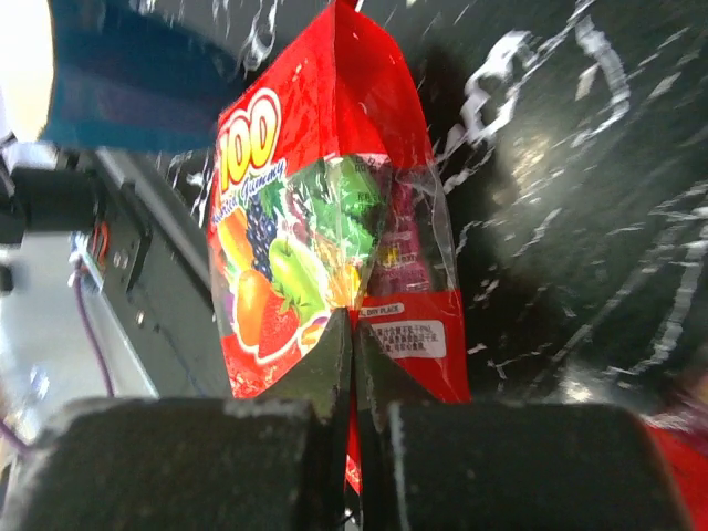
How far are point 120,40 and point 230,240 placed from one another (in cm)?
11.0

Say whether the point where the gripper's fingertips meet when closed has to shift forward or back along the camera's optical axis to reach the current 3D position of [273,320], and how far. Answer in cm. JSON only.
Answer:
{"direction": "forward", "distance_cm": 2.6}

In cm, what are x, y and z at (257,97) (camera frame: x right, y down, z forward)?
(-4.1, -7.0, 17.5)

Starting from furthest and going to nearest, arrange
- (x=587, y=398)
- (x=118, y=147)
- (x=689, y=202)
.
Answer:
(x=118, y=147) > (x=587, y=398) > (x=689, y=202)

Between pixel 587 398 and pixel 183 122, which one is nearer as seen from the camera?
pixel 587 398

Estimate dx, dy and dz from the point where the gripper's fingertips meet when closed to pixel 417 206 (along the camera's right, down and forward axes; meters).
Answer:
(0.022, -0.042, 0.003)

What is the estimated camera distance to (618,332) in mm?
157

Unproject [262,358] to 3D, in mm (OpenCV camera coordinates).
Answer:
(-40, 37, 181)

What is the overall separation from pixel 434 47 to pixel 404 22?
2.2 cm

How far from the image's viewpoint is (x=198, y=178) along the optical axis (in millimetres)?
320

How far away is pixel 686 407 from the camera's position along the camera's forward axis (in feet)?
0.478

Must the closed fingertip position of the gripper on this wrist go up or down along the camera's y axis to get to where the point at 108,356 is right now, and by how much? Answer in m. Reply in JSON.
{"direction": "down", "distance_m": 0.070}

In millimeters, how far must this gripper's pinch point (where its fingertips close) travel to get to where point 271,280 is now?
44

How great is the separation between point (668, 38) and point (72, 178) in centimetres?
44.4

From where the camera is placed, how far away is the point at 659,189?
0.145 meters

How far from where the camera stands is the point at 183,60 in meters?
0.232

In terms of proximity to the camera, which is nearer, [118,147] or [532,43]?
[532,43]

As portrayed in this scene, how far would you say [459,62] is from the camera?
0.611ft

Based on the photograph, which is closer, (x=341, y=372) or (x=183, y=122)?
(x=341, y=372)

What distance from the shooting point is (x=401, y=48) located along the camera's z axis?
0.667ft

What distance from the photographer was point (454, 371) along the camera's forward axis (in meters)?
0.150

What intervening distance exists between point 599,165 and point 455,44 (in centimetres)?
8.1

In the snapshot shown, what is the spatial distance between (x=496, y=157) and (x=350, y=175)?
0.245 feet

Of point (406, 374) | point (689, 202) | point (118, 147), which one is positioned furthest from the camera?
point (118, 147)

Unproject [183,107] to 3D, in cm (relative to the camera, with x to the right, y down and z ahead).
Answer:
(-9.7, -8.9, 23.7)

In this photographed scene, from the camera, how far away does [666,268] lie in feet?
0.479

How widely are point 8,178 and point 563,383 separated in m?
0.412
